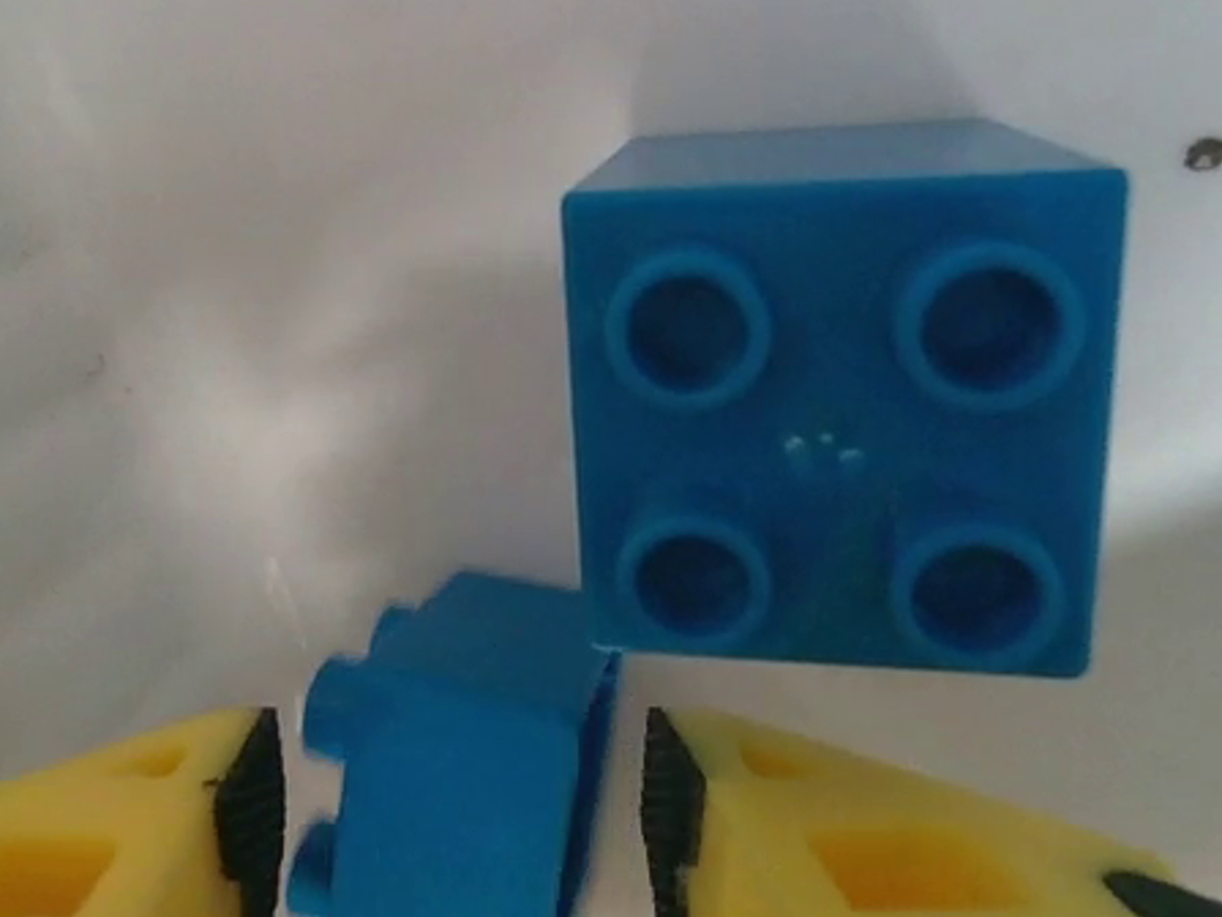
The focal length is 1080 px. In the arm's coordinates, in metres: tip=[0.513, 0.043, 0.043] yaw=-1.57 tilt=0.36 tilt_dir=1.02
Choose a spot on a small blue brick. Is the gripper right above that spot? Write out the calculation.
Small blue brick: at (445, 839)
Where the gripper would land: (465, 761)
Error right in the image: about -0.001 m
Error up in the image: about -0.005 m
Image right, in the arm's axes = (cos(yaw), sin(yaw)) = (cos(-1.57), sin(-1.57)) = (0.001, -1.000)
Image up, in the arm's axes = (-sin(yaw), cos(yaw)) = (1.000, 0.001)
Move = error right * image right + error up * image up = -0.001 * (0.001, -1.000) + (-0.005) * (1.000, 0.001) = (-0.005, 0.001) m
Target = tip + move = (0.513, 0.043) + (-0.005, 0.001) = (0.508, 0.044) m
Length of the move = sqrt((-0.005)^2 + 0.001^2) = 0.005 m
Lined up (within 0.02 m)? 0.005 < 0.02, so yes
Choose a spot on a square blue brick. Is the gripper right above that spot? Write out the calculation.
Square blue brick: at (841, 402)
Where the gripper would land: (465, 761)
Error right in the image: about 0.027 m
Error up in the image: about 0.039 m
Image right, in the arm's axes = (cos(yaw), sin(yaw)) = (cos(-1.57), sin(-1.57)) = (0.001, -1.000)
Image up, in the arm's axes = (-sin(yaw), cos(yaw)) = (1.000, 0.001)
Move = error right * image right + error up * image up = 0.027 * (0.001, -1.000) + 0.039 * (1.000, 0.001) = (0.039, -0.027) m
Target = tip + move = (0.513, 0.043) + (0.039, -0.027) = (0.552, 0.016) m
Length of the move = sqrt(0.039^2 + (-0.027)^2) = 0.047 m
Lined up (within 0.02 m)? 0.047 >= 0.02, so no
